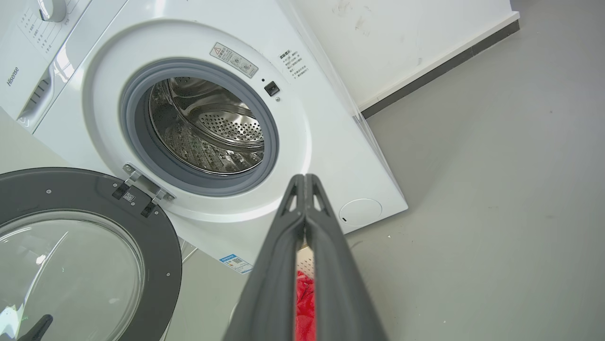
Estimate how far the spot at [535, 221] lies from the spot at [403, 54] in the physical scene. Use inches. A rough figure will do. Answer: 29
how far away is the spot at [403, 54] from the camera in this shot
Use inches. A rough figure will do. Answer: 36
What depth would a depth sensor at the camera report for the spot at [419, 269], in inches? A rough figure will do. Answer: 21
